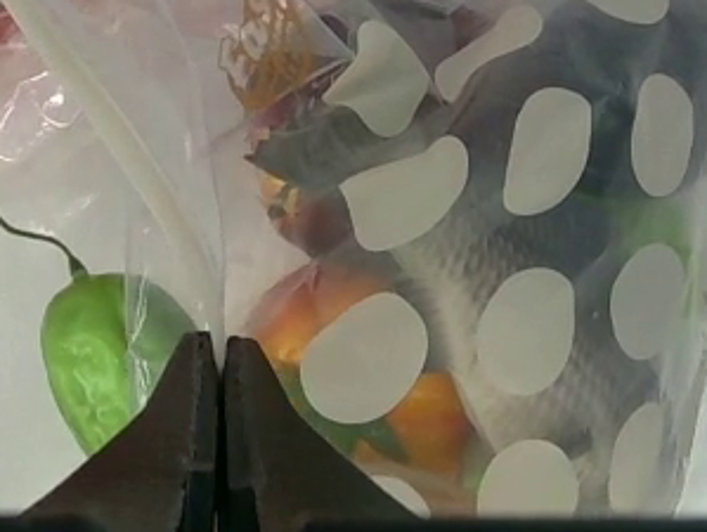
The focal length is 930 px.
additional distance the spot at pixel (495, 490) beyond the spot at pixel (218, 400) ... 4.9 in.
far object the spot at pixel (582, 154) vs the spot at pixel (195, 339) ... The spot at pixel (582, 154).
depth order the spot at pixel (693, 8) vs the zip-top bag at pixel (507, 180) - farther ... The spot at pixel (693, 8).
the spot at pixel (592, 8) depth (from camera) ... 10.2 in.
